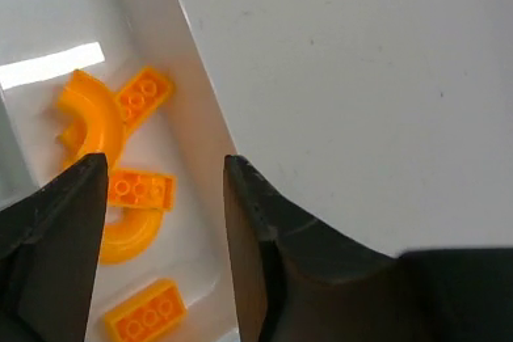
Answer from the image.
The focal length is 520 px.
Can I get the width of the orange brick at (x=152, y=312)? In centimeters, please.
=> About 2 cm across.
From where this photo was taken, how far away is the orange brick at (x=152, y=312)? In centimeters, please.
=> About 21 cm from the camera.
